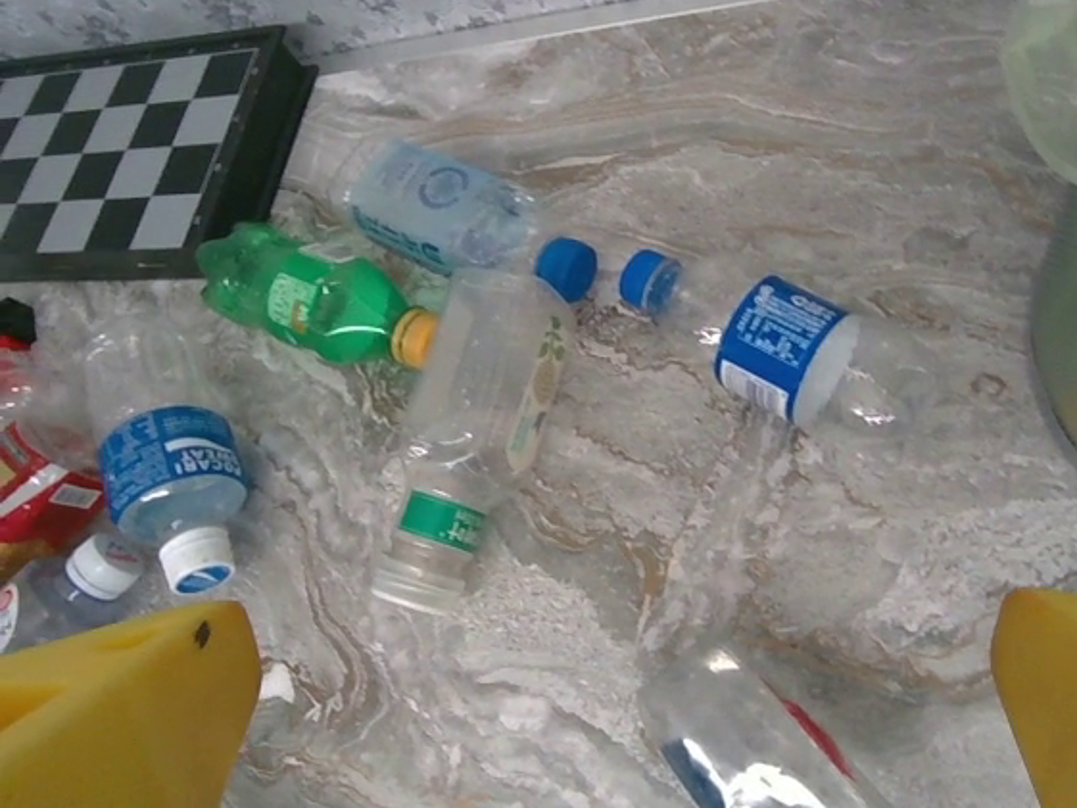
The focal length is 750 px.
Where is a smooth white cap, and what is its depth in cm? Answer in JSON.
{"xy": [198, 559], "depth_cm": 36.4}
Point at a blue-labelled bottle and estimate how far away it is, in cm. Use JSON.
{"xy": [167, 451], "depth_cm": 37.5}
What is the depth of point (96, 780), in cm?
6.8
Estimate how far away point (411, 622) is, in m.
0.369
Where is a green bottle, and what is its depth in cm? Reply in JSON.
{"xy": [317, 298], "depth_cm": 39.1}
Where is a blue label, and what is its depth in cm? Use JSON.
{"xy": [778, 327], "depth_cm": 32.0}
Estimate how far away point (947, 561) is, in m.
0.320
